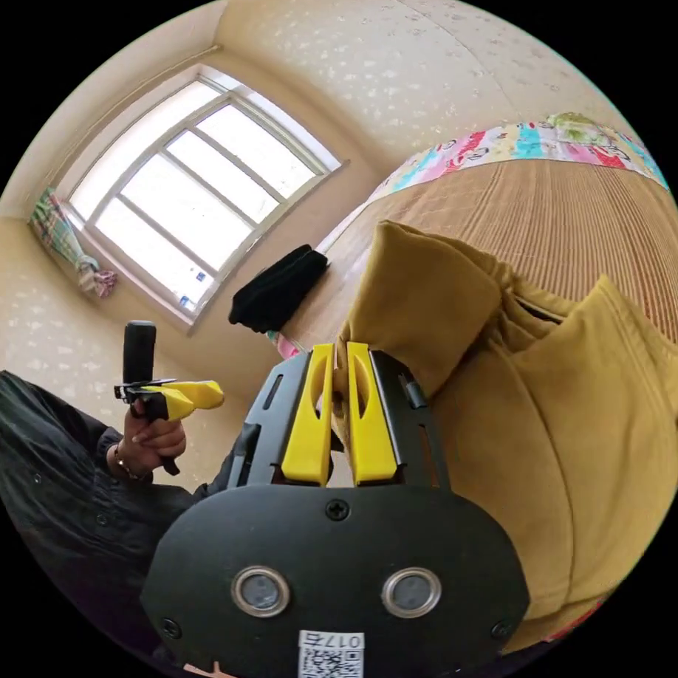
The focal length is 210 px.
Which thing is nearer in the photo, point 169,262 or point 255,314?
point 255,314

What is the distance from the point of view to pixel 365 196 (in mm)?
1458

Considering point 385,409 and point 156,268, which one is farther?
point 156,268

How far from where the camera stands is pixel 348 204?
1430 mm

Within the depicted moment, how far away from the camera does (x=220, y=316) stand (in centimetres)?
130.7

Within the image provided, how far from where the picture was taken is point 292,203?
51.73 inches

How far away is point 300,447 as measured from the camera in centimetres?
6.4

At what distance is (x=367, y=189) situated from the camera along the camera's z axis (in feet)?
4.757

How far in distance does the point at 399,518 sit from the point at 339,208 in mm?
1719

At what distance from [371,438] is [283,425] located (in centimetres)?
3.2

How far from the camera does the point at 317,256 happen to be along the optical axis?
68.6 centimetres

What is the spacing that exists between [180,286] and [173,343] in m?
0.410

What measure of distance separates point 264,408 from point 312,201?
5.394 feet

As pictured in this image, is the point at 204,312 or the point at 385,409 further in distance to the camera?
the point at 204,312

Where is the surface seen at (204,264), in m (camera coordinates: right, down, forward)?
(-0.955, -0.543, 1.264)

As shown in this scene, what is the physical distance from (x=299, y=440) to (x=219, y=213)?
1.748 m

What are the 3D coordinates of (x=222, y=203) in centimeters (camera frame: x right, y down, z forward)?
(-84.7, -100.9, 121.4)

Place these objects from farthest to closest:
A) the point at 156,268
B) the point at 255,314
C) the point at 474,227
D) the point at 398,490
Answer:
the point at 156,268 > the point at 255,314 > the point at 474,227 > the point at 398,490

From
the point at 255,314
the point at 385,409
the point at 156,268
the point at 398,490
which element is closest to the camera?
the point at 398,490

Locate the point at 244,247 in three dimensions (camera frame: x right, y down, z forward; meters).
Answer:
(-0.671, -0.656, 1.322)

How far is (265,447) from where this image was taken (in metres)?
0.063

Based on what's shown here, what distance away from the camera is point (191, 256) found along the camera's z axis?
1.214 m

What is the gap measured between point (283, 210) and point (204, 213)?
592mm
